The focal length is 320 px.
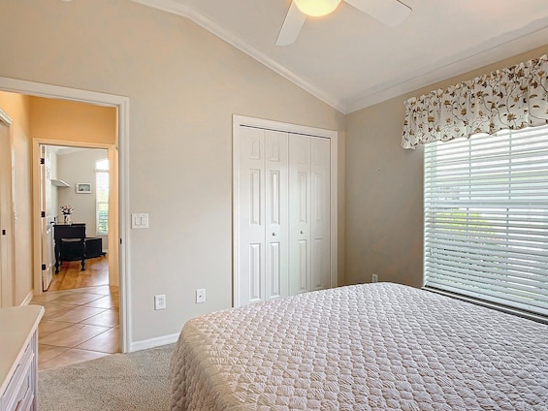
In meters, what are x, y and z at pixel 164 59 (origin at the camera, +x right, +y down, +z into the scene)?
(-0.93, -1.25, 2.75)

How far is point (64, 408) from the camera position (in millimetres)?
1994

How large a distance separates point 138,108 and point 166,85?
1.04 feet

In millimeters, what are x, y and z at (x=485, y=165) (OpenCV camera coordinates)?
(1619, -309, 2374)

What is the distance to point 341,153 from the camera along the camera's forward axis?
3.76 metres

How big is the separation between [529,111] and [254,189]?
2.28 meters

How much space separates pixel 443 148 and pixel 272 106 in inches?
66.4

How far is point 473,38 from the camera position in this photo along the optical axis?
2248mm

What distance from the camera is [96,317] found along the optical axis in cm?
358

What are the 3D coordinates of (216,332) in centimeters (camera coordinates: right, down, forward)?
(-25, 57, 146)

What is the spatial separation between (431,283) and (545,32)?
6.64 ft

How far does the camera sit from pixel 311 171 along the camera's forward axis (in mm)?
3600

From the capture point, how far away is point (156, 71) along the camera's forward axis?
107 inches

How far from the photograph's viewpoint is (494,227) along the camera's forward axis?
2.32 meters

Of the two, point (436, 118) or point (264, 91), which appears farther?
point (264, 91)

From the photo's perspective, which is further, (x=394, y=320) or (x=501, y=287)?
(x=501, y=287)

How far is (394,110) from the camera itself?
10.2ft

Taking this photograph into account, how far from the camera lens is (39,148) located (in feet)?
13.9

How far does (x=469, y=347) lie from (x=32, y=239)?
4874mm

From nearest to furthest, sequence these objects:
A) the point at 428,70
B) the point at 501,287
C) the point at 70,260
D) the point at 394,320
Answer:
1. the point at 394,320
2. the point at 501,287
3. the point at 428,70
4. the point at 70,260

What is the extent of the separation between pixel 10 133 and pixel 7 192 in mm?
589

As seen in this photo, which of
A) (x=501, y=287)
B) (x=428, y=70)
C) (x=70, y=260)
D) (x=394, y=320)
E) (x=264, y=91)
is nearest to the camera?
(x=394, y=320)

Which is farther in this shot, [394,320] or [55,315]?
[55,315]
